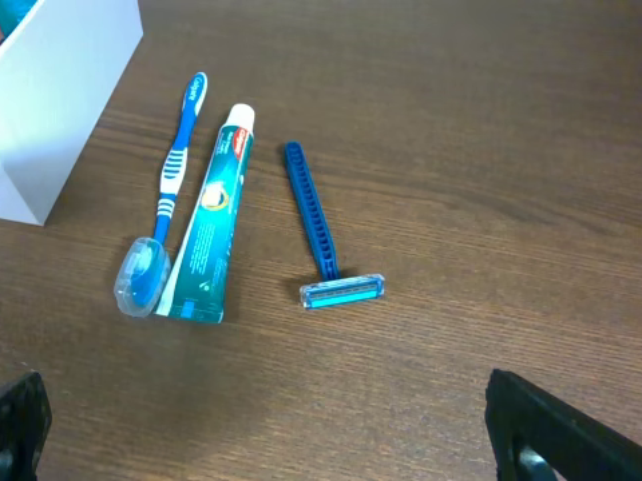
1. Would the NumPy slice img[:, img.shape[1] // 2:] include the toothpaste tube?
no
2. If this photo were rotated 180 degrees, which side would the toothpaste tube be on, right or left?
right
